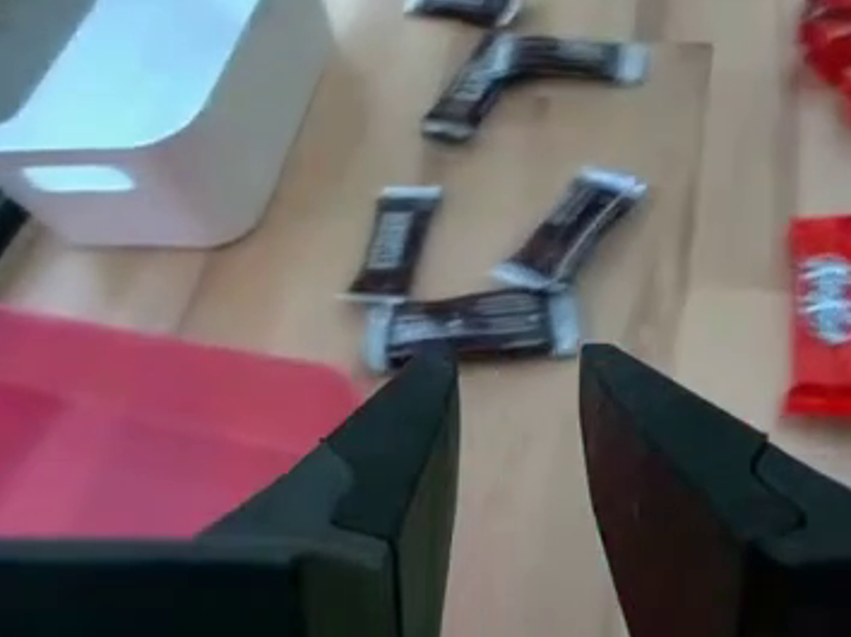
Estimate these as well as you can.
Is the straight-line distance from the robot's fingertips to the white basket at (135, 152) more than 6 inches? Yes
The red candy bar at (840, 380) stays where it is. Does the white basket at (135, 152) need to be moved left or right to reach it? Right
Would the gripper's fingertips be past the red candy bar after a 2.9 inches push forward? No
Which way in the image, up or down, should the robot move the red candy bar to put it at the white basket at (135, 152)? Up
